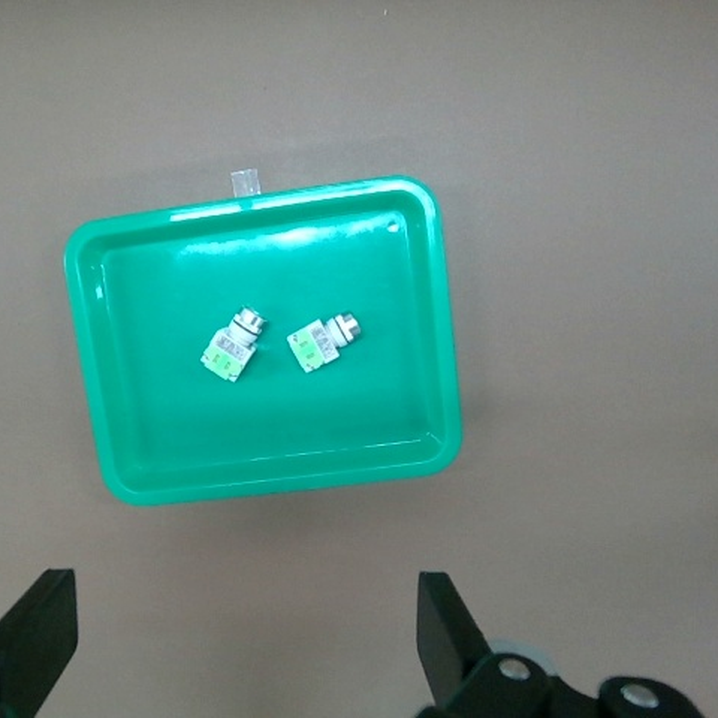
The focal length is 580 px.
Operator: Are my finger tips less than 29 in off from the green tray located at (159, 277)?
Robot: yes
